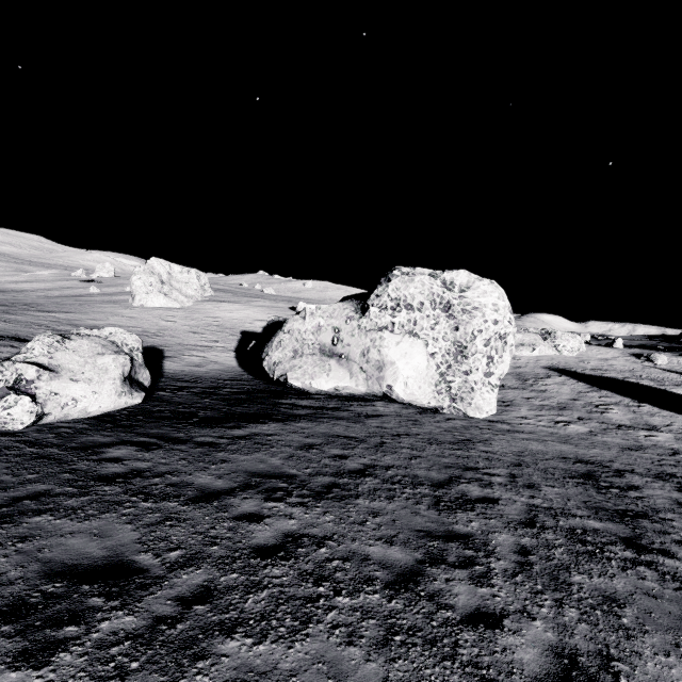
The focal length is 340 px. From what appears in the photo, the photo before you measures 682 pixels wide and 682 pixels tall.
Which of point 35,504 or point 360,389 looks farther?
point 360,389

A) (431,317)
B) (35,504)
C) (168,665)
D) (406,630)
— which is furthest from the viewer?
(431,317)

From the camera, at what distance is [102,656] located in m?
3.55

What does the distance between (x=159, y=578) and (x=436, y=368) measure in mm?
13717

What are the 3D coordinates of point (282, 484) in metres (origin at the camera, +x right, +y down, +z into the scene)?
(-1.36, 3.37, 8.01)

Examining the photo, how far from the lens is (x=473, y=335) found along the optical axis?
15.9 m

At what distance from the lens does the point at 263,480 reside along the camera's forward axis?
8078mm

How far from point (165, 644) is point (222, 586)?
0.98m

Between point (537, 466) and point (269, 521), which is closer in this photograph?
point (269, 521)

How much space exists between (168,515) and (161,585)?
69.8 inches

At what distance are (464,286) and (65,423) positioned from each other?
16.3 meters

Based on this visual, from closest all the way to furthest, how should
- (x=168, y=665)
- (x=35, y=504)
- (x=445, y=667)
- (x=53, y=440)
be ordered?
1. (x=168, y=665)
2. (x=445, y=667)
3. (x=35, y=504)
4. (x=53, y=440)

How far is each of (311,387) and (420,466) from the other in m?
8.66

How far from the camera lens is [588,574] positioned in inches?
241

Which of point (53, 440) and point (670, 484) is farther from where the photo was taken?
point (670, 484)

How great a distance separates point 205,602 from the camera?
14.5 ft

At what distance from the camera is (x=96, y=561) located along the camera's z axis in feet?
15.9

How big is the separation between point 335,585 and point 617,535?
6.86 metres

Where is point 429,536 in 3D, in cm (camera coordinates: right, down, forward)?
(173, 380, 663)

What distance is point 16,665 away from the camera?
336 cm

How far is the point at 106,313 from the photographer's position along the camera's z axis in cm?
4209

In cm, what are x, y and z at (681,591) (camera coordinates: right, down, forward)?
(599, 441, 600)

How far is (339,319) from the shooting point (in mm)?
18828
